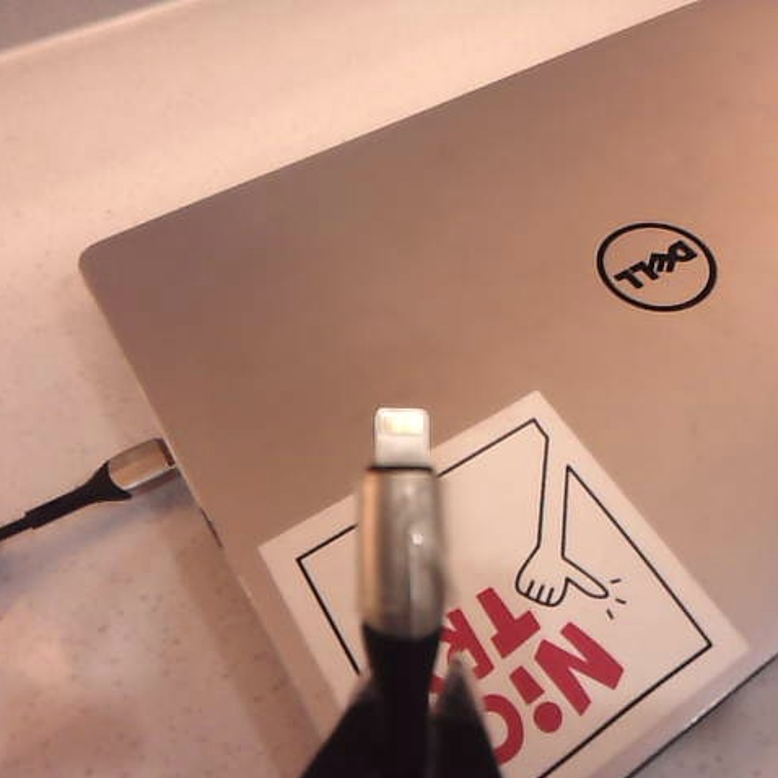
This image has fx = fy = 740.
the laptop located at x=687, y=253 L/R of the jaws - right
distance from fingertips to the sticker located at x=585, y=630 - 9.8cm
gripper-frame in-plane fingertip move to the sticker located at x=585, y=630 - 3.2cm right; 6.2cm down
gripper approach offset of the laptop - 18.2cm
